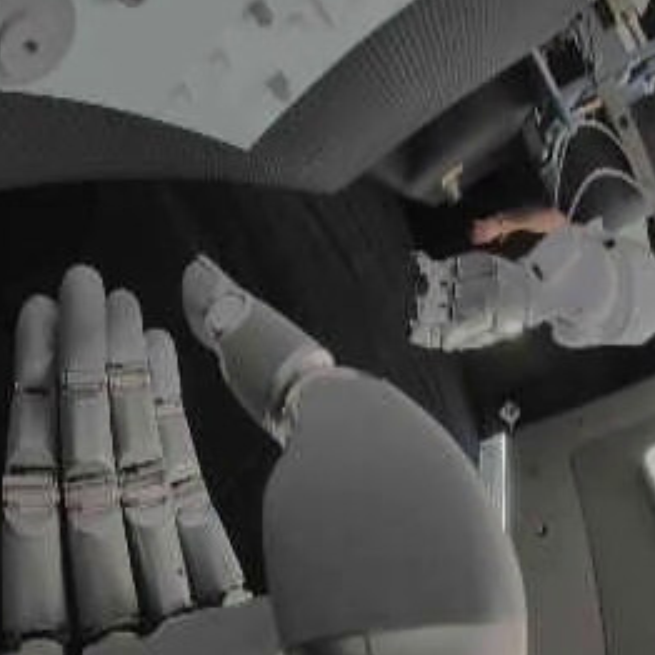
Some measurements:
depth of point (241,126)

37.6 centimetres

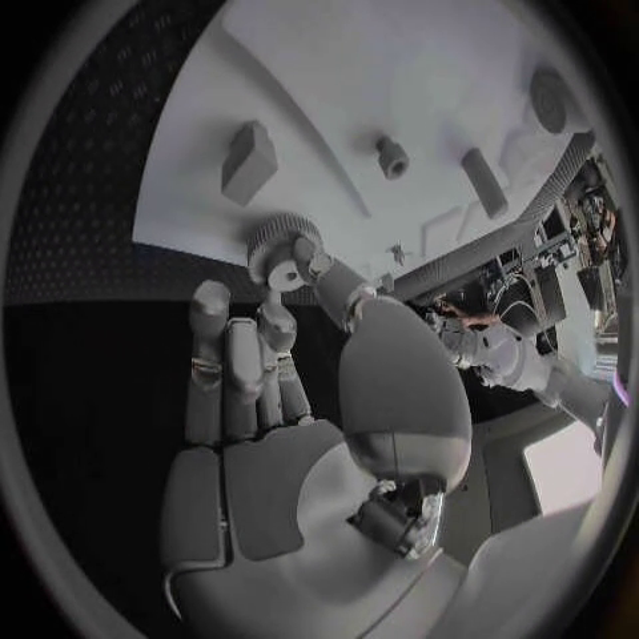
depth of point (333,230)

15.3 centimetres

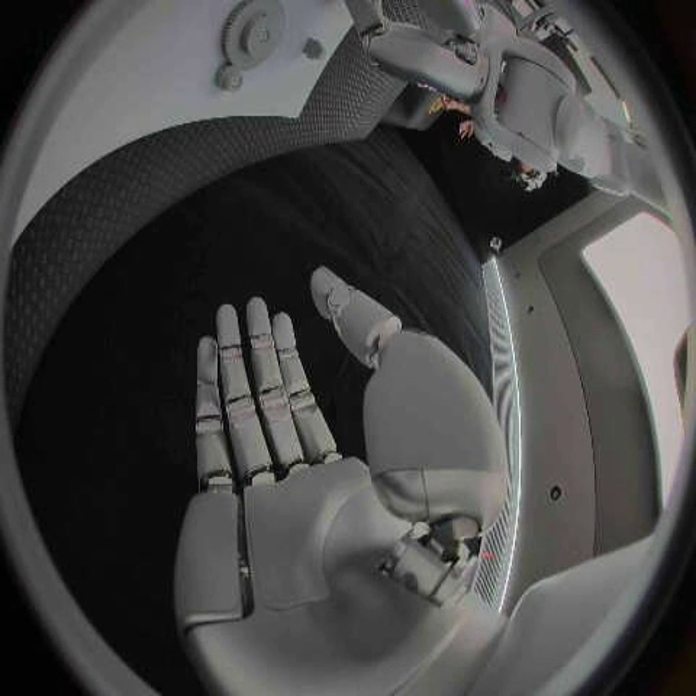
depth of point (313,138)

30.9 centimetres

